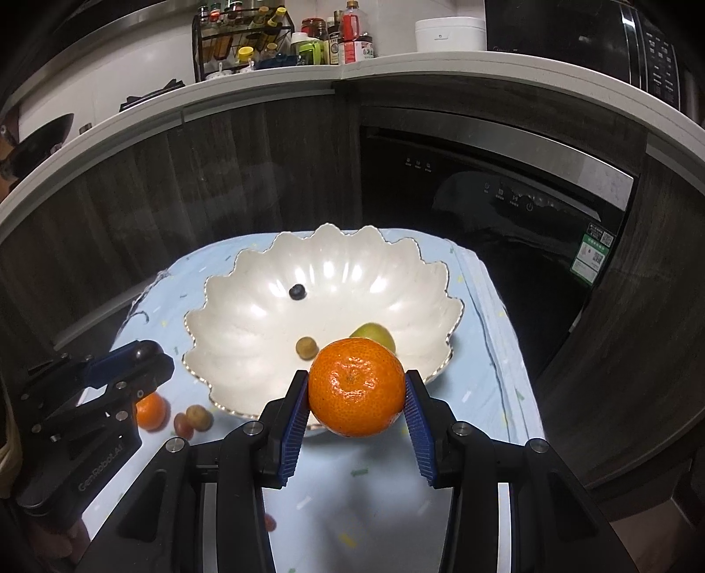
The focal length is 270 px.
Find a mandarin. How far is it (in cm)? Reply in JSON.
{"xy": [356, 378], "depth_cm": 10.2}
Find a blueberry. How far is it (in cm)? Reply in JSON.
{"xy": [297, 291], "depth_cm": 34.7}
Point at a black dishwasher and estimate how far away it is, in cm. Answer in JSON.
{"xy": [498, 191], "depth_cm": 37.1}
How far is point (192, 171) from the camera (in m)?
0.45
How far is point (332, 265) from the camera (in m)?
0.37
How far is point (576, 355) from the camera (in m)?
0.34
